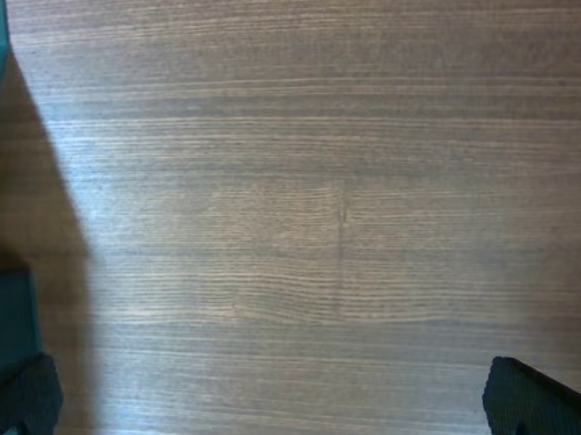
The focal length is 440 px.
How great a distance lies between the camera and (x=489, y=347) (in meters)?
0.315

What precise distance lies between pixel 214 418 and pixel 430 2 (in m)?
0.334

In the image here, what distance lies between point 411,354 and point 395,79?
193mm

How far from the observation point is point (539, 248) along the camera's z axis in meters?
0.309

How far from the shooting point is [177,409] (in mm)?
327

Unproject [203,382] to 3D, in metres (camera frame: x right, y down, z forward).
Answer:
(-0.065, 0.122, 0.325)

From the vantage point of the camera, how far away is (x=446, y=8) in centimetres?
30.2

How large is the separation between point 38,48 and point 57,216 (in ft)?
0.410

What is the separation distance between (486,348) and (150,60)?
1.032 feet

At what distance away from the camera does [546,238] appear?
0.309 meters

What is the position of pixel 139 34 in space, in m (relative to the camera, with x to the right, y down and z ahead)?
(-0.109, -0.132, 0.311)

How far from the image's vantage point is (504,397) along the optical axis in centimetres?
8.9

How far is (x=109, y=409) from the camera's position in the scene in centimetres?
32.9

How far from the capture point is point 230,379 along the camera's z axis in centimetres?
32.4

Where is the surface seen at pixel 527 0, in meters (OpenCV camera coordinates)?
(0.159, -0.146, 0.300)

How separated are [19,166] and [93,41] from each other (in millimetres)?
108

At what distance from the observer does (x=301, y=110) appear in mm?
310

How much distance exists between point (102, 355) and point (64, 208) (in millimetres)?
114
